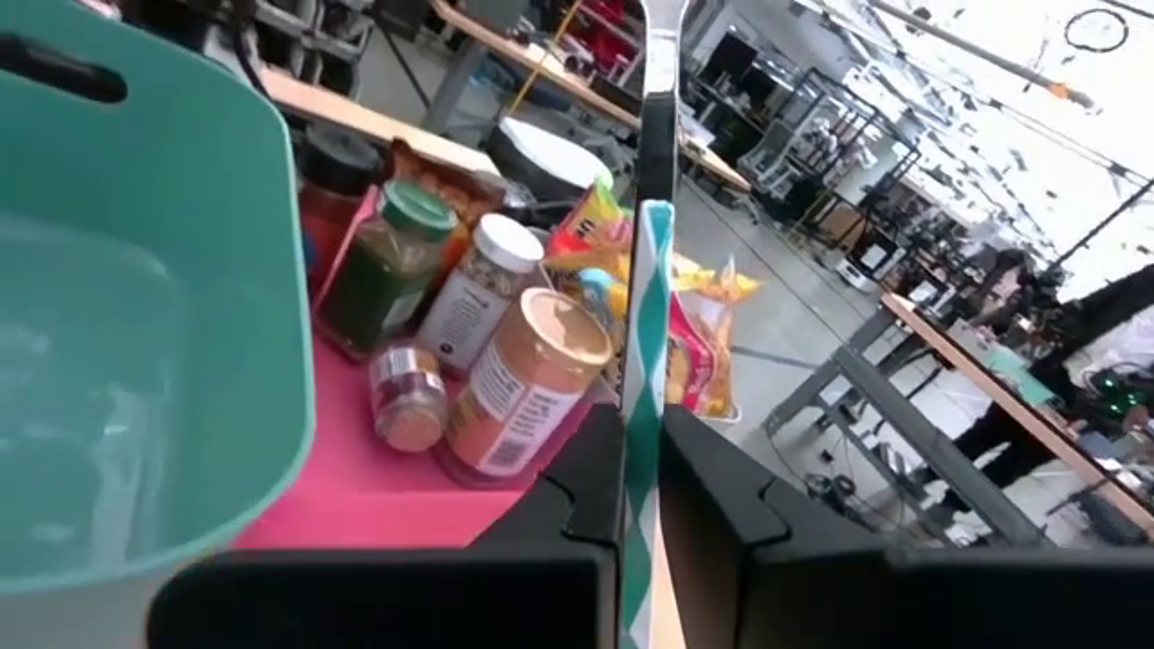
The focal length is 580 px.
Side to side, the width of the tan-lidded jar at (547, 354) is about six centimetres.
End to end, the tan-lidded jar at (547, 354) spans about twelve centimetres.
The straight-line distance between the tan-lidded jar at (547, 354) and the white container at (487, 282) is nine centimetres.
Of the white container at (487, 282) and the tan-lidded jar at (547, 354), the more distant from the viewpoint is the white container.
